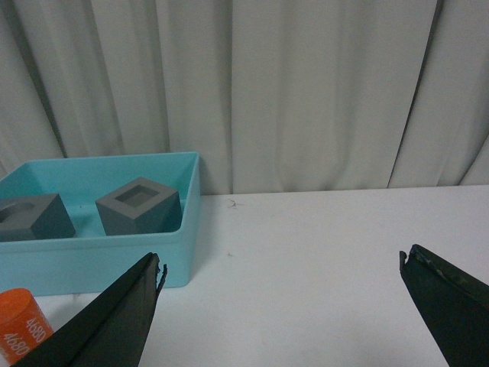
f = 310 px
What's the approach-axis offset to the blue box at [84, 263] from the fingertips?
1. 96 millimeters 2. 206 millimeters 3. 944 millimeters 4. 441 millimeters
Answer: 2
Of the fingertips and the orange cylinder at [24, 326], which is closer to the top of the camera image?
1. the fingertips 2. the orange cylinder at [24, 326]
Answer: 1
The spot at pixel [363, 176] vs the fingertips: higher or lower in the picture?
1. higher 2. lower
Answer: 1
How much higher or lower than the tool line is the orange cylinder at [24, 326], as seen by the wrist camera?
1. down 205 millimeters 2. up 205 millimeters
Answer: 1
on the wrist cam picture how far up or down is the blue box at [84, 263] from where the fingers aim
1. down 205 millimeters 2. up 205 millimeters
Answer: 1
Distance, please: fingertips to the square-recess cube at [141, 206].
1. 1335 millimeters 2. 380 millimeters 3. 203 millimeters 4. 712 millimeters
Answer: 2
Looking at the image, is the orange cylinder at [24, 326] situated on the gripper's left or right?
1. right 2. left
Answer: 2
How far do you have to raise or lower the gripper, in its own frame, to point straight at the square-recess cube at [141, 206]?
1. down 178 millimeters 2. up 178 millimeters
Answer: 1
